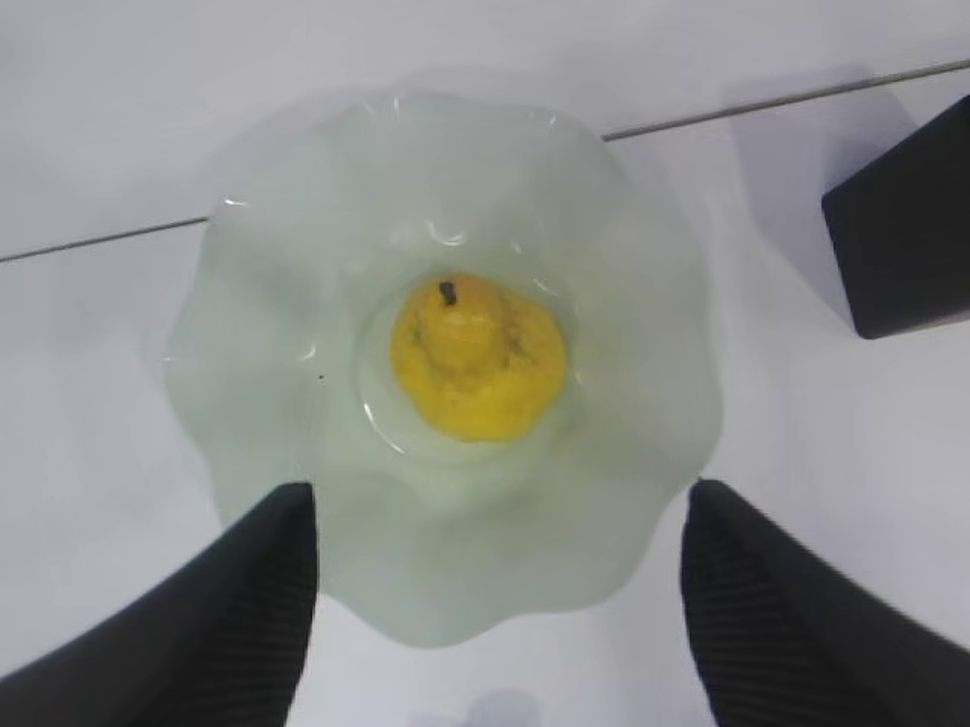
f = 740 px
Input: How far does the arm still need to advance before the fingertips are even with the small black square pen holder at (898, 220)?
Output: 20.8 centimeters
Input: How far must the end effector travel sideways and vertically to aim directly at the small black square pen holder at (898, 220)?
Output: 16.7 centimeters to the right, 0.7 centimeters up
